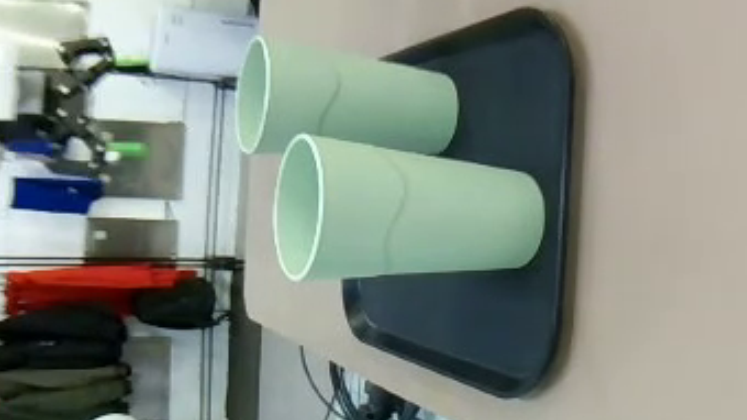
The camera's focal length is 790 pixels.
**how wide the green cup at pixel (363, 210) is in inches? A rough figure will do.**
3 inches.

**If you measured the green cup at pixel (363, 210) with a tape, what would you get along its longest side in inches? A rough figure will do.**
7 inches.

